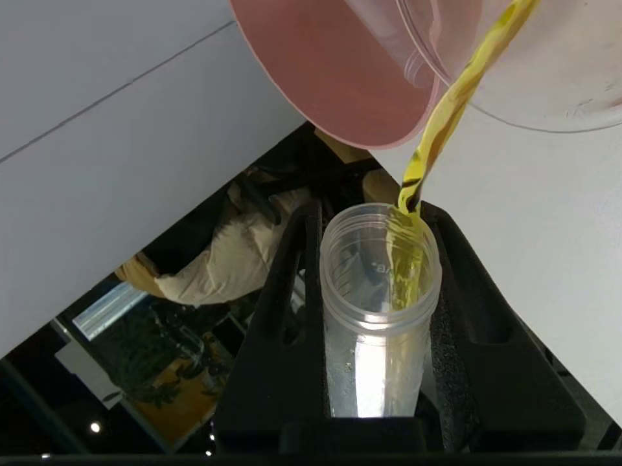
<question>How far does the spot at pixel column 334, row 133 sit from the spot at pixel column 115, row 355?
A: 2.9 ft
B: 9.2 ft
C: 6.3 ft
D: 4.3 ft</question>
<answer>B</answer>
<question>Quick one: the spot at pixel column 149, row 341 or the spot at pixel column 334, row 133, which is farther out from the camera?
A: the spot at pixel column 149, row 341
B: the spot at pixel column 334, row 133</question>
<answer>A</answer>
<question>does the spot at pixel column 36, row 366 exceed 5 ft in distance from the camera
A: No
B: Yes</question>
<answer>B</answer>
<question>Which of these is closer to the viewer: the spot at pixel column 115, row 355 or the spot at pixel column 180, row 136?
A: the spot at pixel column 115, row 355
B: the spot at pixel column 180, row 136</question>
<answer>B</answer>
<question>camera to the spot at pixel column 91, row 338 distance pls
A: 18.5 ft
B: 8.6 ft
C: 85.4 ft
D: 39.7 ft</question>
<answer>B</answer>
<question>How far does the camera sit from the spot at pixel column 525, row 421?
A: 0.4 ft
B: 1.3 ft
C: 0.7 ft
D: 0.2 ft</question>
<answer>D</answer>
<question>Between the spot at pixel column 91, row 338 and the spot at pixel column 149, row 341, how far is it?
A: 1.1 ft
B: 0.7 ft
C: 0.5 ft
D: 0.3 ft</question>
<answer>A</answer>
